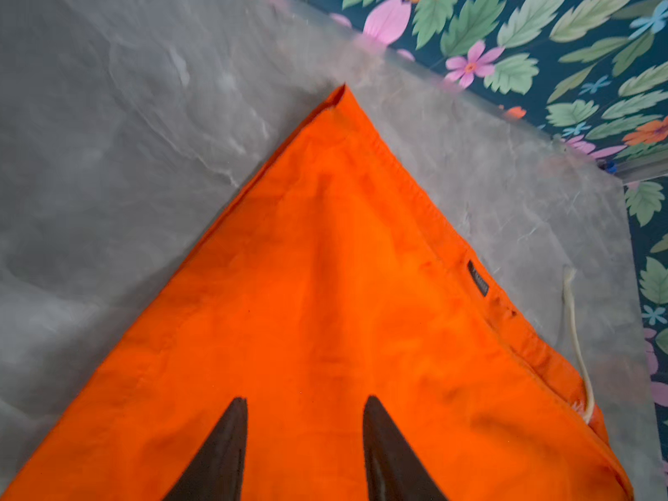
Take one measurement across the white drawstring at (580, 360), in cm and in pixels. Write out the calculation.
Physical size ≈ 17.8 cm
Opposite edges: (566, 267), (589, 420)
Size in the image = √((589 − 566)² + (420 − 267)²) = 155 px
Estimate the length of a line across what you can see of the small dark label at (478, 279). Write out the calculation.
Physical size ≈ 3.8 cm
Opposite edges: (468, 263), (487, 293)
Size in the image = √((487 − 468)² + (293 − 263)²) = 36 px
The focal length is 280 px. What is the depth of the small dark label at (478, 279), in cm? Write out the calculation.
Depth = focal length × physical size ÷ size in the image = 280 × 3.8 ÷ 36 = 29.6 cm
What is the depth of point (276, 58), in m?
0.22
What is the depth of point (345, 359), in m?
0.20
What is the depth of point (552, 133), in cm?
44.8
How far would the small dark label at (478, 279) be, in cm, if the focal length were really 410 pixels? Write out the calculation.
Depth = focal length × physical size ÷ size in the image = 410 × 3.8 ÷ 36 = 43.3 cm
